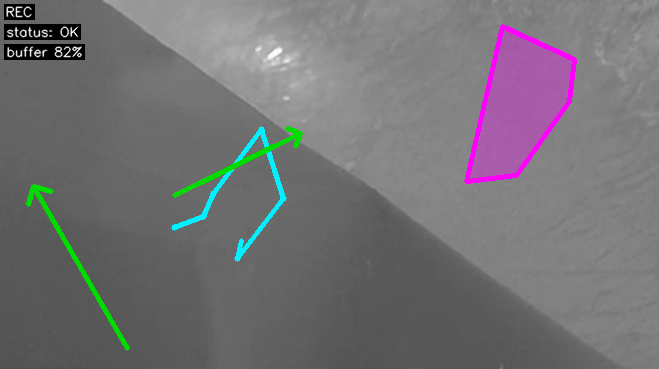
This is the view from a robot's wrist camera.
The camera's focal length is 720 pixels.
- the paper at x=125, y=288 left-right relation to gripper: left
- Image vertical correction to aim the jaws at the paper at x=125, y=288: up
